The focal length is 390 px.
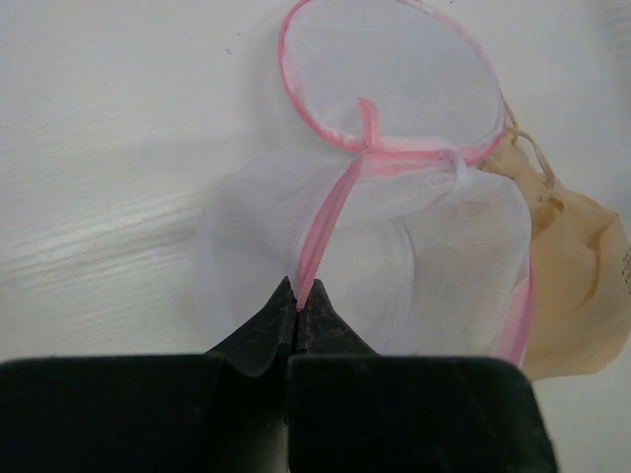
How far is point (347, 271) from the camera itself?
0.269 meters

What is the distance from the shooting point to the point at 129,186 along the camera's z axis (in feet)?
0.780

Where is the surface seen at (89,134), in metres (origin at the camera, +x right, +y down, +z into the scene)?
(-0.139, -0.065, 0.231)

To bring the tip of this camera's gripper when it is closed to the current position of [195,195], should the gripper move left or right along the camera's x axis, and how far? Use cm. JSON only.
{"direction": "left", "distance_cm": 7.3}

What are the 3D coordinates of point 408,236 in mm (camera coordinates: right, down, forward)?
(62, -3, 264)

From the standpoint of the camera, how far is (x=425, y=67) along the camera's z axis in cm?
28.2

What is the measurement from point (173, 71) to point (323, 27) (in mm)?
108

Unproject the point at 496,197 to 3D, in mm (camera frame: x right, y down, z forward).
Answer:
(96, -24, 207)

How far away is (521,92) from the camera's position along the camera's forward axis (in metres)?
0.317

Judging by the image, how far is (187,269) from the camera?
248 mm

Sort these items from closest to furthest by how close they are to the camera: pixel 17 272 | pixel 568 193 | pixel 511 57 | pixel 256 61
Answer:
1. pixel 17 272
2. pixel 256 61
3. pixel 568 193
4. pixel 511 57

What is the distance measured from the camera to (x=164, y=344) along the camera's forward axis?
0.803 feet

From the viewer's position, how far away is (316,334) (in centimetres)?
8.9

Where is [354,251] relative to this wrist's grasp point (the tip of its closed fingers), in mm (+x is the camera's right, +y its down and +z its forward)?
(31, -9, 120)

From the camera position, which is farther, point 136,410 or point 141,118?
point 141,118

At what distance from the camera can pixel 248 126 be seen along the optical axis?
0.257 meters

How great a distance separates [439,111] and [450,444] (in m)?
0.271

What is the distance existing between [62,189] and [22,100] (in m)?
0.055

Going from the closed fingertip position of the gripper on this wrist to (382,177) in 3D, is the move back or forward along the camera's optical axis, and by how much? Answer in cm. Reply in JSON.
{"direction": "forward", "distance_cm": 4.0}

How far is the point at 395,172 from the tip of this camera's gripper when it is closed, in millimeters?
80

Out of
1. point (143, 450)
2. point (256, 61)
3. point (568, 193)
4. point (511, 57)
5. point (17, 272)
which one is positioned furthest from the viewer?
point (511, 57)

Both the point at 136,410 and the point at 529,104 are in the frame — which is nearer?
the point at 136,410

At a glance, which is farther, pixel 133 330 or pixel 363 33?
pixel 363 33

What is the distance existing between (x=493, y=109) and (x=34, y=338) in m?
0.330

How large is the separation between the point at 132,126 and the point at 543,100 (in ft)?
1.057

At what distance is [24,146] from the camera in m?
0.222

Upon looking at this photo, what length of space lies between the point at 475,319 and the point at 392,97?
0.160 m
